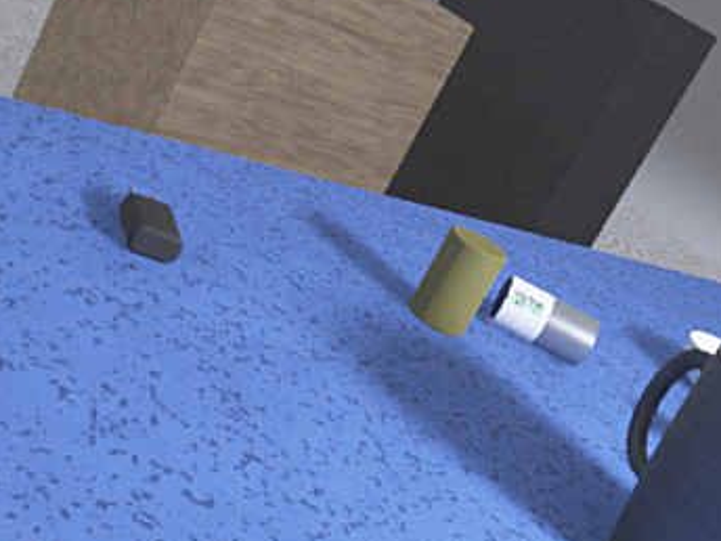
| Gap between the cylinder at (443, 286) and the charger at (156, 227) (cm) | 15.7 |
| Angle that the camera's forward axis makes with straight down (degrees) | 72 |
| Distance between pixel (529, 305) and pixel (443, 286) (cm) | 7.8 |
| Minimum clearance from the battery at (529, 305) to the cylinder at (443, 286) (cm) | 3.0 |
